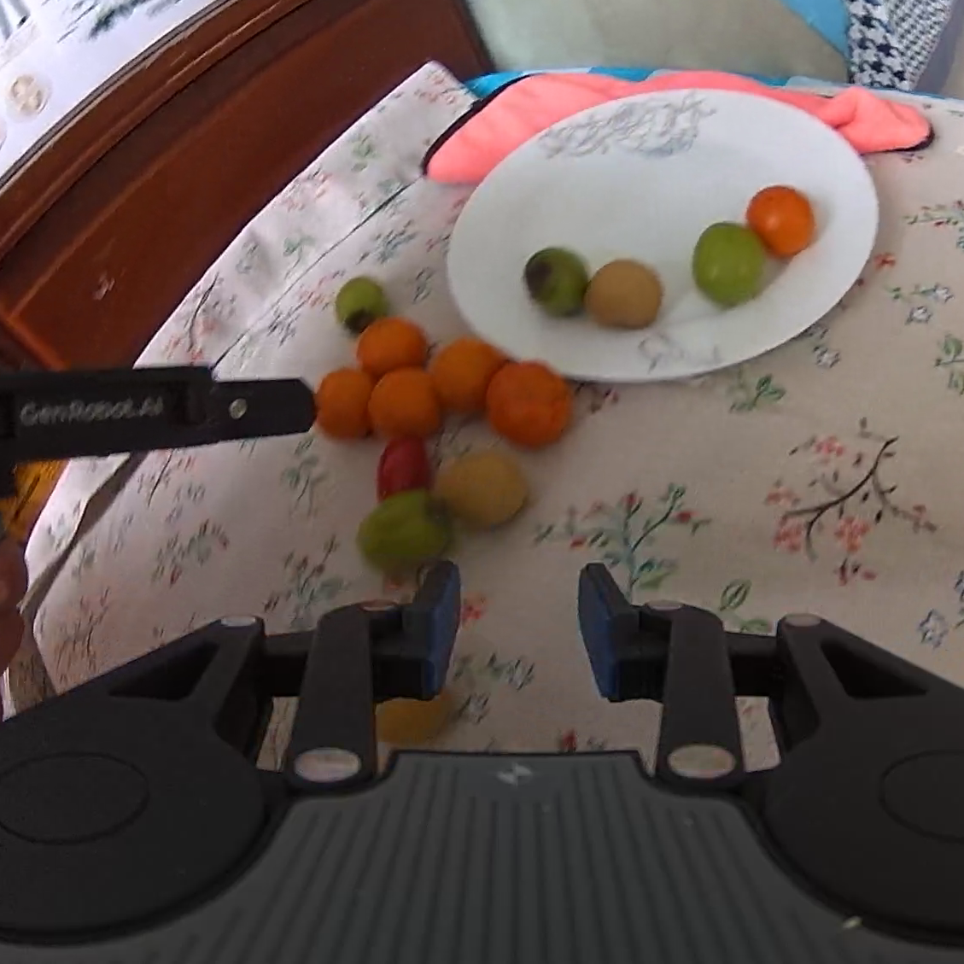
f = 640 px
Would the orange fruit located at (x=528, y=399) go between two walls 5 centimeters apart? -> Yes.
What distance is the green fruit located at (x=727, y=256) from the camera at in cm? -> 22.6
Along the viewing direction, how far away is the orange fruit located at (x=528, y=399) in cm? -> 22.8
